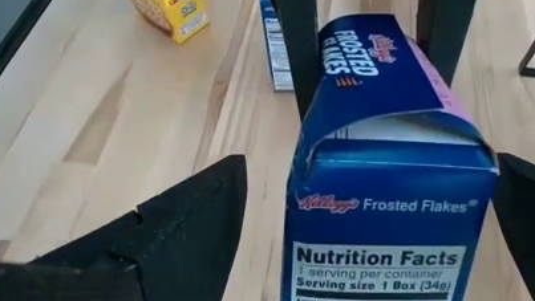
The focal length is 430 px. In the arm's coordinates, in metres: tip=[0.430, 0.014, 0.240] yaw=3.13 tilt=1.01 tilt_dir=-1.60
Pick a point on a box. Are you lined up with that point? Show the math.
Box: at (393, 163)
Spot straight below the gripper: (373, 169)
Offset right in the picture ≈ 0.000 m
Offset up in the picture ≈ -0.014 m
Picture right, in the arm's axes = (cos(yaw), sin(yaw)) = (cos(3.13), sin(3.13)) = (-1.000, 0.012)
Picture up, in the arm's axes = (-sin(yaw), cos(yaw)) = (-0.012, -1.000)
Move = offset right × picture right + offset up × picture up = 0.000 × (-1.000, 0.012) + (-0.014) × (-0.012, -1.000) = (0.000, 0.014) m
Target = tip + move = (0.430, 0.014) + (0.000, 0.014) = (0.430, 0.028) m
Distance to move = √(0.000² + 0.014²) = 0.014 m
Lined up (within 0.02 m)? 0.014 < 0.02, so yes
